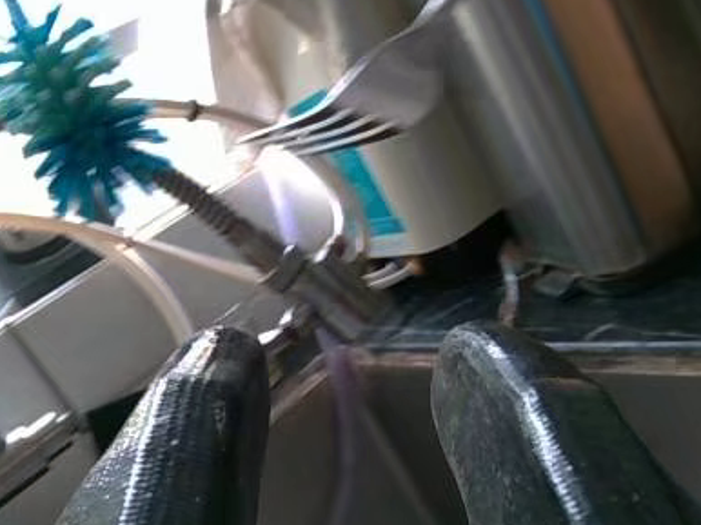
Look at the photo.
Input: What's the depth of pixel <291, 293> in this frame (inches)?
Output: 13.1
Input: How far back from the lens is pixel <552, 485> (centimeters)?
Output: 6.5
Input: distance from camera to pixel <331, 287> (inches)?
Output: 13.4
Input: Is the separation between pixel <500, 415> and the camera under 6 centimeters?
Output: No
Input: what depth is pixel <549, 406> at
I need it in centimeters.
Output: 7.2
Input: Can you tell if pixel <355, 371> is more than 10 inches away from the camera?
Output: Yes
